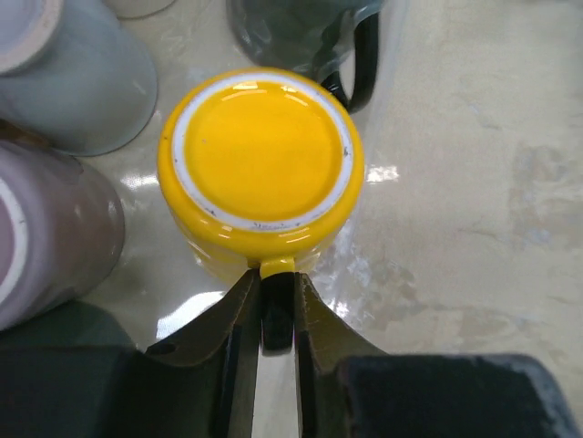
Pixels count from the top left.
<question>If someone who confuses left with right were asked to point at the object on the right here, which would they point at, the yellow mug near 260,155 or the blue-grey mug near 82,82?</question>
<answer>the blue-grey mug</answer>
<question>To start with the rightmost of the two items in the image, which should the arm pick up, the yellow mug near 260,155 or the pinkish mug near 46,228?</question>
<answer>the yellow mug</answer>
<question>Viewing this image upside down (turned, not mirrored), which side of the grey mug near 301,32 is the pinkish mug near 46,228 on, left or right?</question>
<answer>right</answer>
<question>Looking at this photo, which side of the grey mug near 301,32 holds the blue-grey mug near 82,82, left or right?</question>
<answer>left</answer>
